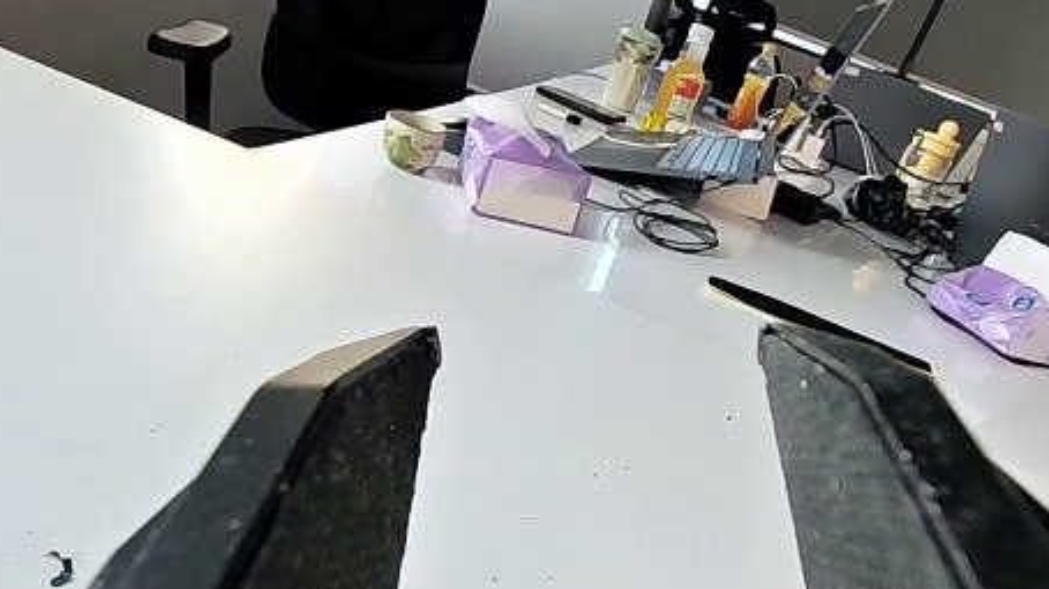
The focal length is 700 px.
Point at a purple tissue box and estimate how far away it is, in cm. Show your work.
Position in the image: (518, 185)
Edge pixels: (514, 220), (531, 143)
Size in the image = √((531 - 514)² + (220 - 143)²) = 79 px
True size ≈ 6.7 cm
Depth = focal length · true size / size in the image = 700 · 6.7 / 79 = 59.4 cm
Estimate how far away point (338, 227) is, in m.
0.49
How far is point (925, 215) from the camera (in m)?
1.12
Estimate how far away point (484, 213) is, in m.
0.60
